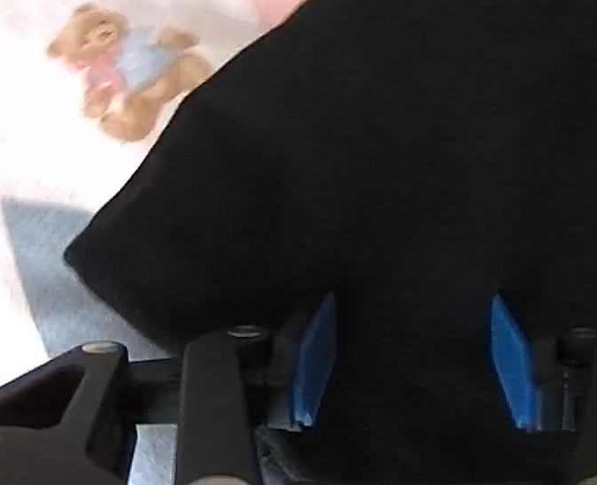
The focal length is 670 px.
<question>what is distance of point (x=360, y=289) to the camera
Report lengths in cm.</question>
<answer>15.1</answer>
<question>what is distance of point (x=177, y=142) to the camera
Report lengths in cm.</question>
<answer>16.3</answer>
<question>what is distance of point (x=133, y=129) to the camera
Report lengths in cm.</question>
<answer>22.2</answer>
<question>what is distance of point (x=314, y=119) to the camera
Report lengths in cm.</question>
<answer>16.1</answer>
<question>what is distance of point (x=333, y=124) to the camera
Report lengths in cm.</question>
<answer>16.0</answer>
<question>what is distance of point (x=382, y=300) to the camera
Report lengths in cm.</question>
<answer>15.0</answer>
